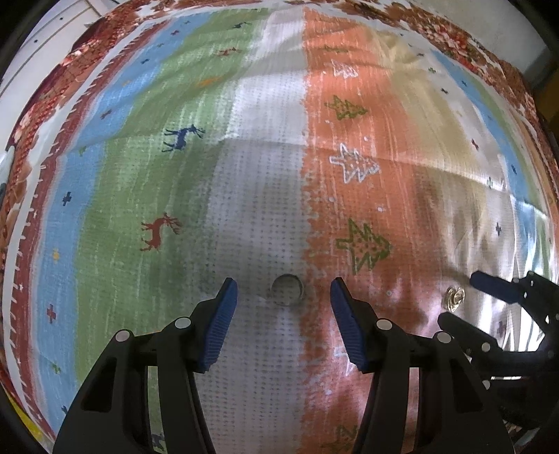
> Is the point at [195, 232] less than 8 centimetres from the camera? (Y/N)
N.
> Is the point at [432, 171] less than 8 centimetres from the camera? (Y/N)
N.
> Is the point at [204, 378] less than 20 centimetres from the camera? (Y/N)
Y.
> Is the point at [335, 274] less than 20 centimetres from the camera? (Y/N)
Y.
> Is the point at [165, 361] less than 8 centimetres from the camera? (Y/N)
Y.
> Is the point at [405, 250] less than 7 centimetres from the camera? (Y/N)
N.
